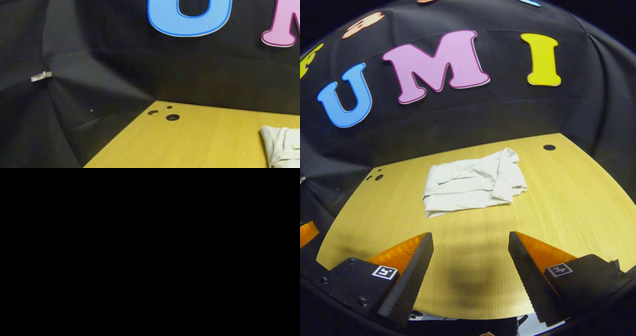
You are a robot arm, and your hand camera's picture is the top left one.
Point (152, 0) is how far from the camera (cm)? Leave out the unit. 59.2
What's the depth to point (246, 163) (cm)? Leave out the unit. 38.6
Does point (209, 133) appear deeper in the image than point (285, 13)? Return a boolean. True
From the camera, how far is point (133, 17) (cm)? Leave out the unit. 65.8
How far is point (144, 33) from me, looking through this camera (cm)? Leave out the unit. 67.3
